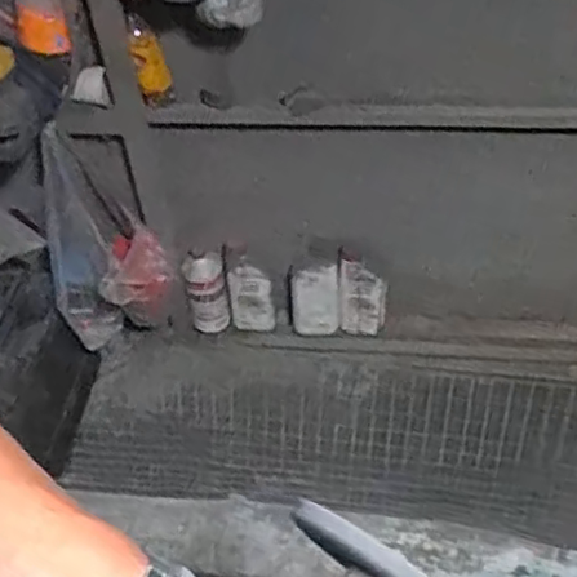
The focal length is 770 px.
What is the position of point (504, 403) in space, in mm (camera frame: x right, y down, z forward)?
(408, 216, 1466)

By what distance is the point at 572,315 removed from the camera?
1.55 metres

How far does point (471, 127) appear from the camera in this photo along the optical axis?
1.25m

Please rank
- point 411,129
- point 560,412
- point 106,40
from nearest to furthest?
point 106,40
point 411,129
point 560,412

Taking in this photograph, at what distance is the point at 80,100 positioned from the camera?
1.22 m

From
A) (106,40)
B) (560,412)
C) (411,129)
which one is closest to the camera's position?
(106,40)

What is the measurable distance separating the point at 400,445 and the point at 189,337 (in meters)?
0.49

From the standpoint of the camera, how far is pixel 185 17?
116.7cm

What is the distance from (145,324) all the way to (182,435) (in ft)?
0.76

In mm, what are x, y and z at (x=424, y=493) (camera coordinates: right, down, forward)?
(242, 364, 1390)

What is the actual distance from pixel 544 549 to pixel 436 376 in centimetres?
36.9

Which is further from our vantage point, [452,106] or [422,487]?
[422,487]

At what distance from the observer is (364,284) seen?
4.816ft

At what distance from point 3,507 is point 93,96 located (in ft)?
3.03

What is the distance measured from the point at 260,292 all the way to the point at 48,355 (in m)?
0.42

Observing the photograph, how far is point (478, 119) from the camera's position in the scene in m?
1.23

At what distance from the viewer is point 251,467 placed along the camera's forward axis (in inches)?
57.30

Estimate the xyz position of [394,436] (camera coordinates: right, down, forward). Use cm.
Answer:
(20.0, 27.9, 146.5)

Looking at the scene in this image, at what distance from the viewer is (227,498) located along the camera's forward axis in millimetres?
1408

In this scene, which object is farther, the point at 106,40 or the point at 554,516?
the point at 554,516

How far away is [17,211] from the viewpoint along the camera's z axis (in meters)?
1.33

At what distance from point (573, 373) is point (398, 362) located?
0.36 metres

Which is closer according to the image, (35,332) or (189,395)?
(35,332)
